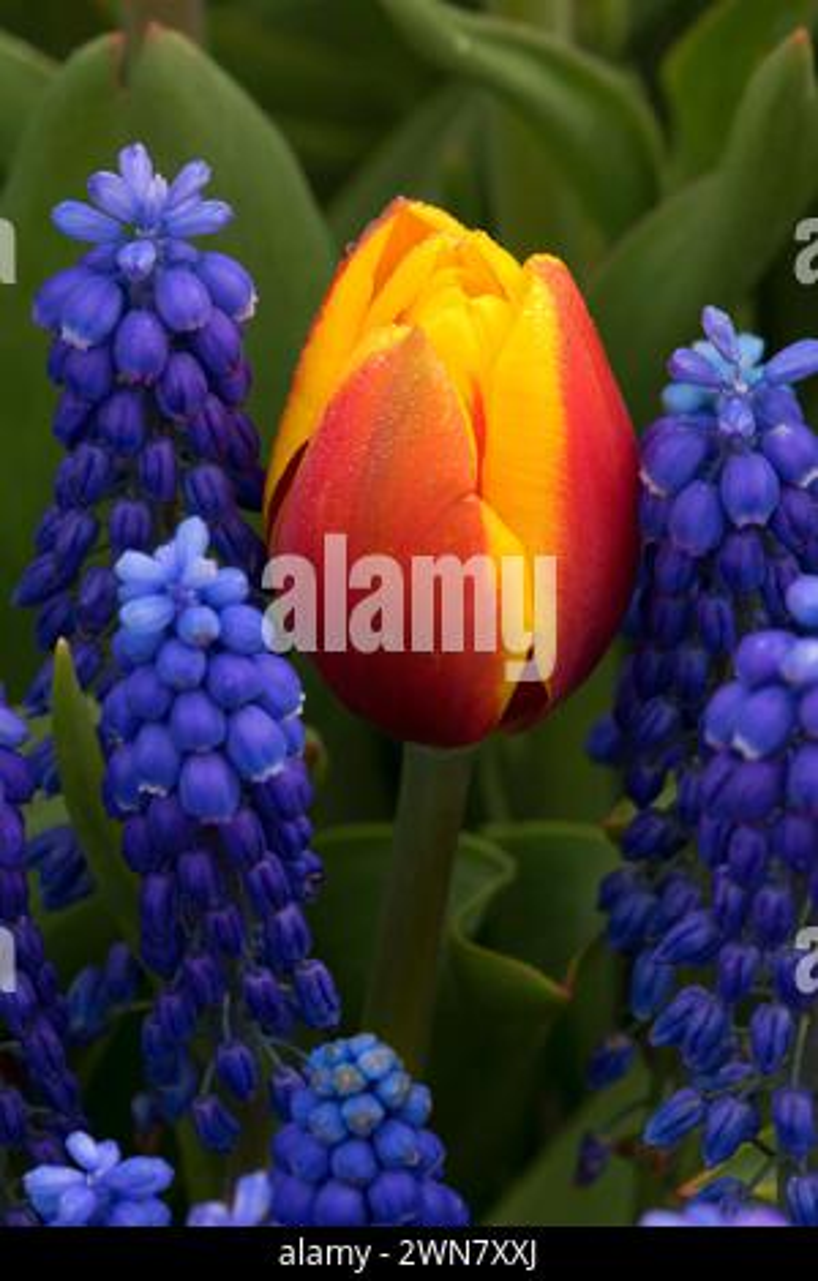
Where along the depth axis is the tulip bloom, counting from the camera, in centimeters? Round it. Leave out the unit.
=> 46
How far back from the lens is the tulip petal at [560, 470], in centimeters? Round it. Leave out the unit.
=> 46
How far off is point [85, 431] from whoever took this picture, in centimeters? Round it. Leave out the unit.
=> 48
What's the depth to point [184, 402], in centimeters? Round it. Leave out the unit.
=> 47
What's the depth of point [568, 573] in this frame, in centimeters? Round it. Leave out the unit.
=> 47
